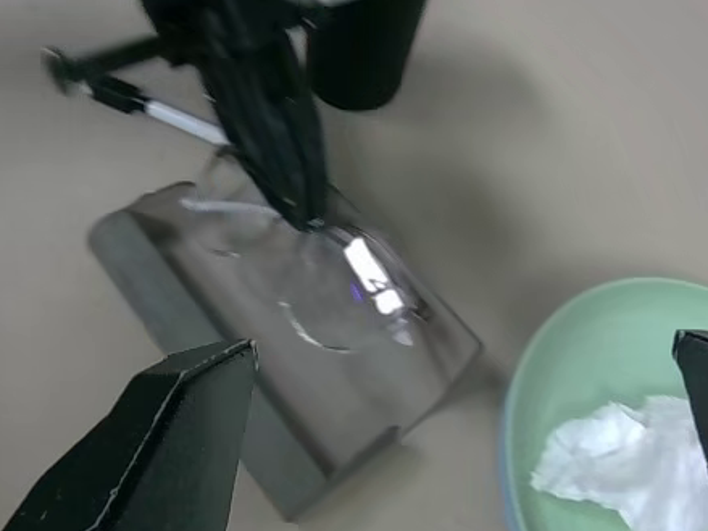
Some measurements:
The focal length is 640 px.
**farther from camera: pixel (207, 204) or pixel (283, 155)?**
Pixel (207, 204).

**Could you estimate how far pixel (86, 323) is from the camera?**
Roughly 27.7 centimeters.

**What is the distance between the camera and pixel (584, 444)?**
Roughly 26.2 centimeters.

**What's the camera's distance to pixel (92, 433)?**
Roughly 7.2 centimeters.

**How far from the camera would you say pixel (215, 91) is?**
Roughly 23.0 centimeters.

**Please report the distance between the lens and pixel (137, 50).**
Roughly 23.5 centimeters.

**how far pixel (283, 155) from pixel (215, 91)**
Roughly 3.2 centimeters.

